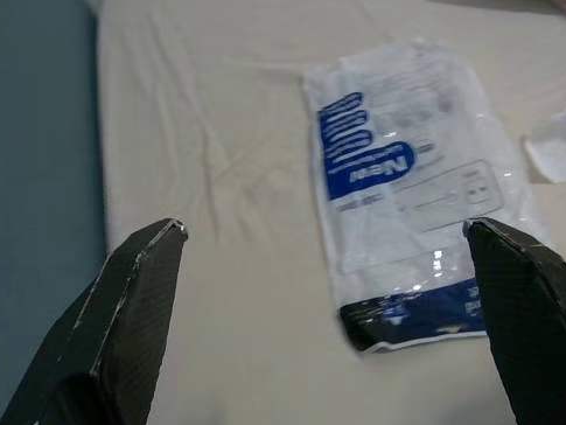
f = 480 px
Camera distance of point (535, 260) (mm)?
Around 83 mm.
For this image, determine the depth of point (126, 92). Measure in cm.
It's 65.8 cm away.
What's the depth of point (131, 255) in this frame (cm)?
Somewhere near 8.6 cm.
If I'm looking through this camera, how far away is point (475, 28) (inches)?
It's about 19.9 in away.
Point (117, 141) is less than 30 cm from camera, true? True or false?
false
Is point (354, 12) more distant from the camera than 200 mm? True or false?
true
